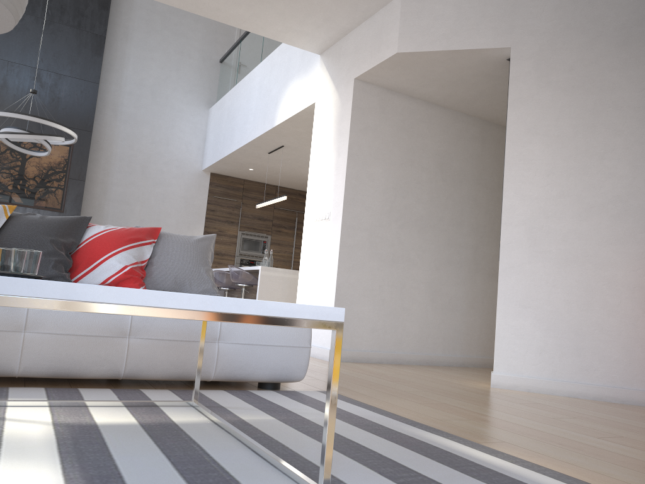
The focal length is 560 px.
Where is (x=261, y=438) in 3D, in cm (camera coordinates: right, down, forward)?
(-19, 63, 178)

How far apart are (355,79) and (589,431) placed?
11.5ft

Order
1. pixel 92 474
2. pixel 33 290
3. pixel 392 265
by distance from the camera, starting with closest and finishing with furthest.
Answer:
1. pixel 33 290
2. pixel 92 474
3. pixel 392 265

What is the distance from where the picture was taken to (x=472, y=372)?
16.0ft

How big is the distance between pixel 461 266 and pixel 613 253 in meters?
1.80

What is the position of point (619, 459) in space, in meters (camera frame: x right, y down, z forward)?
(1.07, 0.78, 2.01)

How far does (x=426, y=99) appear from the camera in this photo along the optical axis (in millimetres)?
5346

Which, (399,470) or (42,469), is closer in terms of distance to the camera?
(42,469)

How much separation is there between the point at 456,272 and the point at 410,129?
1.45 meters

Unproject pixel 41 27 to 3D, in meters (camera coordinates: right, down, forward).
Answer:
(-3.98, -3.04, 7.92)

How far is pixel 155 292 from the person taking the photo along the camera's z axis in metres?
1.11

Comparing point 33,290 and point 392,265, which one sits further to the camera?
point 392,265

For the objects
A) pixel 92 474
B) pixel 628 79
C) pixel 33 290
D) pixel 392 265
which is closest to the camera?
pixel 33 290

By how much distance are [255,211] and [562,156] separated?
20.8ft

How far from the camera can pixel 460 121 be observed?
558 centimetres

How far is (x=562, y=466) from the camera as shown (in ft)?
6.01

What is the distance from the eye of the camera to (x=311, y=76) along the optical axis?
584cm

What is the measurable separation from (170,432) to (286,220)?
8.20m

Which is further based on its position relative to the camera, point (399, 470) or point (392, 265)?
point (392, 265)

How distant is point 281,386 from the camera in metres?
3.02

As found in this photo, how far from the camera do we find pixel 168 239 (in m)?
3.36

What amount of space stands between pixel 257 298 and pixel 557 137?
3.63 m

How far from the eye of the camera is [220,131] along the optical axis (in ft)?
28.1
